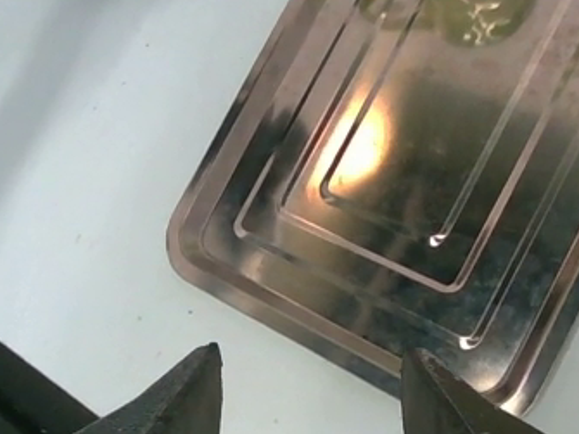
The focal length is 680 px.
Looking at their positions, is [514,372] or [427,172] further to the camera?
[427,172]

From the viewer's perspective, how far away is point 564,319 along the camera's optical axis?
0.34 m

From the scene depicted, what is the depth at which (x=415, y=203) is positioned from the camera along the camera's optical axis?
1.303ft

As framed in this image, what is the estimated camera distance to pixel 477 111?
40.0cm

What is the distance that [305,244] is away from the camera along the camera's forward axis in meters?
0.42

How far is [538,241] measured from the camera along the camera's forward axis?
359 mm

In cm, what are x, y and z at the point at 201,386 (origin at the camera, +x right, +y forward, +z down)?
(-1.6, 12.1, 3.1)

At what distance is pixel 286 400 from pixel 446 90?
0.21 meters

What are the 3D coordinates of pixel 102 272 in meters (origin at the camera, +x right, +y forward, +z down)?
(-0.132, 0.482, 0.040)

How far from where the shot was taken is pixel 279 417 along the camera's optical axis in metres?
0.39

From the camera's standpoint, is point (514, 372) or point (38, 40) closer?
point (514, 372)

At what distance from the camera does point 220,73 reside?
495 millimetres

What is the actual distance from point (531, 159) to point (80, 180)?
326 millimetres

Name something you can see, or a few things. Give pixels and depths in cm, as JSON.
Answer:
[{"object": "tray", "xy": [446, 296], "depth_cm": 37.0}]

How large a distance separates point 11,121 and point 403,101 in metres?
0.34

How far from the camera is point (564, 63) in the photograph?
387 mm

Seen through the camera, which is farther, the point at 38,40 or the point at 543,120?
the point at 38,40

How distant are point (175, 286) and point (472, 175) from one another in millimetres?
204
